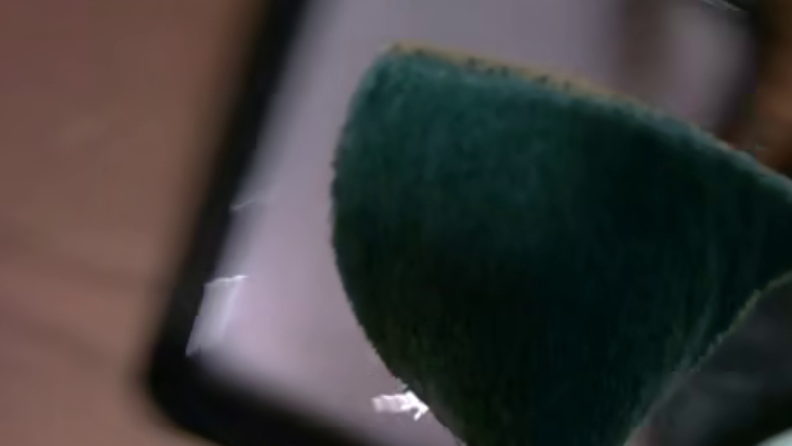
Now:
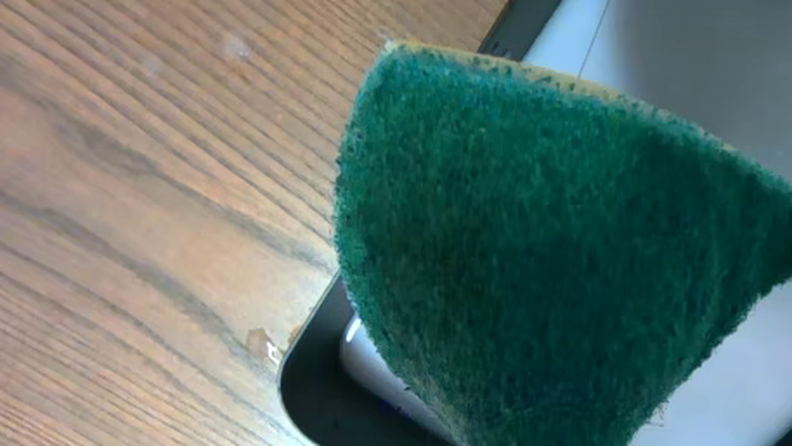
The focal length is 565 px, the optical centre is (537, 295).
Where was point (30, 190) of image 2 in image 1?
out of view
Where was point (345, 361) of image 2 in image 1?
[227, 368]
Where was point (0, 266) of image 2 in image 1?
out of view
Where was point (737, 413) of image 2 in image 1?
hidden
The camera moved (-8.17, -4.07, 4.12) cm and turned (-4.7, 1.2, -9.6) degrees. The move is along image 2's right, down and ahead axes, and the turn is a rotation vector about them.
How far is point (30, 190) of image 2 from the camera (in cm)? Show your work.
Match in image 1: out of view, so can't triangulate
Depth by eye ~ 22.6 cm
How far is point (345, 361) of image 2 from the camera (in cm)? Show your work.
Match in image 1: (227, 368)
Lens distortion: small
Corrected for the turn = (227, 368) rotated by (4.7, -1.2, 9.6) degrees = (209, 268)
Disparity in x = 209 - 345 = -136 px
Pixels from centre = 209 - 537 = -328 px
Depth = (focal length * move right - pixels from centre * move ahead) / disparity = (565 * (-8.17) - (-328) * 4.12) / (-136) = (-4616.05 - (-1351.36)) / (-136) = -3264.69 / (-136) = 24.0 cm
